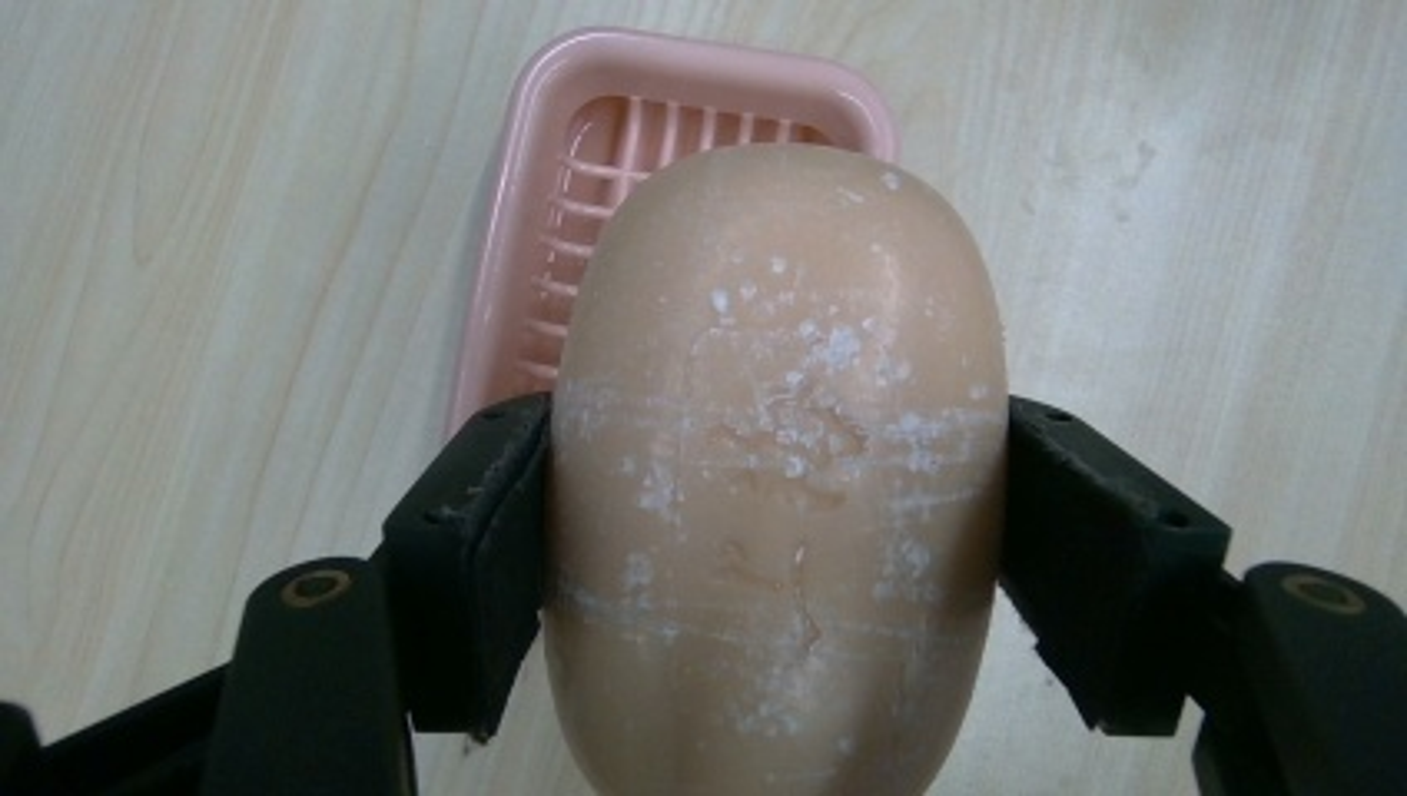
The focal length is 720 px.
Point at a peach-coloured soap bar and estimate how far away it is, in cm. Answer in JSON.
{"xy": [778, 409], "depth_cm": 7.4}
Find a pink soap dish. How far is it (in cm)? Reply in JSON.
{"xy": [632, 101], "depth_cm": 17.1}
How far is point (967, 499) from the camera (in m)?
0.08
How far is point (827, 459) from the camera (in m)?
0.07
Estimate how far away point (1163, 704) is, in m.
0.07
